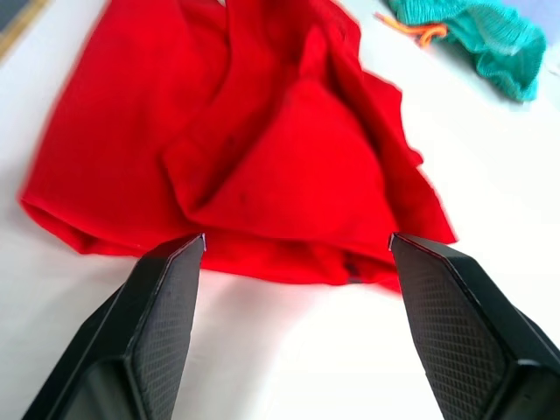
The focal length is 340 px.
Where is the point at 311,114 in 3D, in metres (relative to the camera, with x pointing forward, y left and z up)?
(0.173, -0.016, 0.047)

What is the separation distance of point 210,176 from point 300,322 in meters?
0.072

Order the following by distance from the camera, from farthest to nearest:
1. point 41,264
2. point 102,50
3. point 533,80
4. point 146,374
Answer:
1. point 533,80
2. point 102,50
3. point 41,264
4. point 146,374

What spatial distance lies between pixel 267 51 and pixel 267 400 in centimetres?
18.9

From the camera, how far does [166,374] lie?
0.229ft

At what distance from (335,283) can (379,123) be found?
0.093 m

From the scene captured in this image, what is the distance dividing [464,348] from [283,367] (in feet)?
0.263

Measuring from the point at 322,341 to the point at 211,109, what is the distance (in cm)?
11.8

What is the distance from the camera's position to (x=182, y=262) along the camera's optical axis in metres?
0.082

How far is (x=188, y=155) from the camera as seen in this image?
146mm

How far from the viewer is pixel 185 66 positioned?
0.576 feet

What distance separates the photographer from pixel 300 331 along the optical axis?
0.140 metres

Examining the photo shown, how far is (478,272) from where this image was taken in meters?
0.069

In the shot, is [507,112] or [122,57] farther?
[507,112]

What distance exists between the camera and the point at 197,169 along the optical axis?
0.470ft

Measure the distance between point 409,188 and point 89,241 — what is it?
15.0 cm

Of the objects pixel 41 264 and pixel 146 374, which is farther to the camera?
pixel 41 264

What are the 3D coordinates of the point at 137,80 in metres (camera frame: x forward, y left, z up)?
(0.157, 0.065, 0.058)

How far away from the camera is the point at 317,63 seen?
0.200 metres

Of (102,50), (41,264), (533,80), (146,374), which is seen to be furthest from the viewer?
(533,80)

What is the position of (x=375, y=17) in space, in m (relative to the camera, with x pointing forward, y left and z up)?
(0.365, -0.104, 0.205)

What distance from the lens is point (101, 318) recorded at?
2.42 inches
